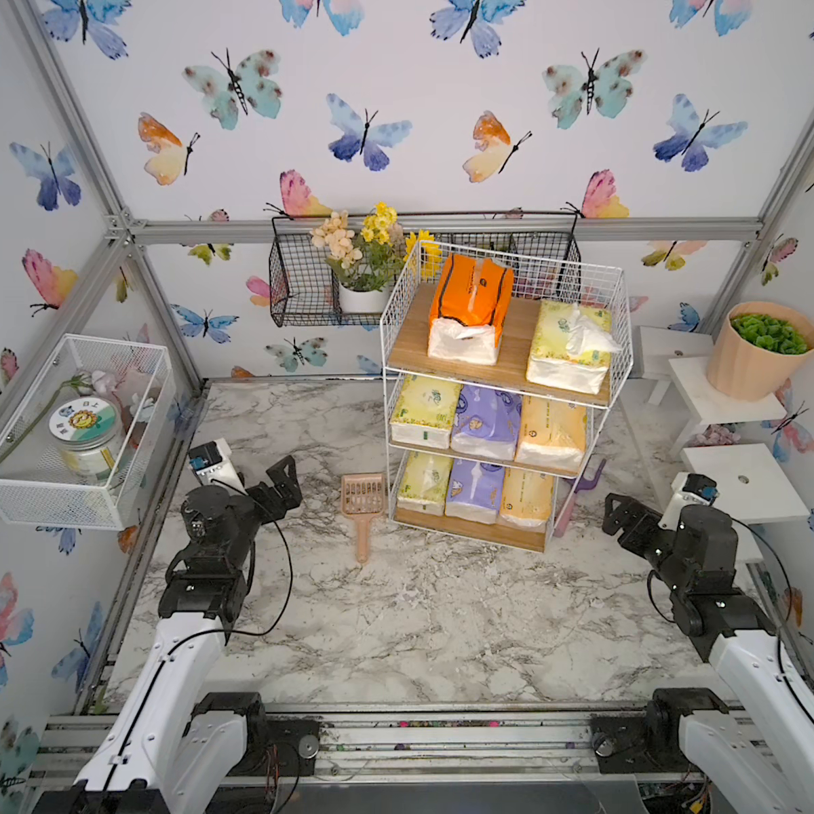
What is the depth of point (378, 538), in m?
0.973
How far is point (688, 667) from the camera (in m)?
0.829
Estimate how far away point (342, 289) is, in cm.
92.5
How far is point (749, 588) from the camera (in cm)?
91.0
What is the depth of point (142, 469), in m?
0.713
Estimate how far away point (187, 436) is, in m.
1.161
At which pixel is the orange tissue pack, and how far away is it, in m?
(470, 307), 0.648 m
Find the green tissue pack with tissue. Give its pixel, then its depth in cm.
(572, 344), 63.0 cm
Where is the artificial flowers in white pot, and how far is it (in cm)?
(365, 270), 94.2 cm
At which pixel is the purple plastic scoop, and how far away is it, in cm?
(580, 483), 105.4 cm
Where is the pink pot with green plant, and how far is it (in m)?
(757, 349), 0.790 m
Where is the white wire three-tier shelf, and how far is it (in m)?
(504, 374), 0.676 m
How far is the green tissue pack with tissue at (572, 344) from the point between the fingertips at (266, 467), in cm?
48.9
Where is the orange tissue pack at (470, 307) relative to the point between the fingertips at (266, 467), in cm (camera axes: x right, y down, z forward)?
30.3, -21.3, -15.8
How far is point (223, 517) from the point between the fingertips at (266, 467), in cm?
21.0
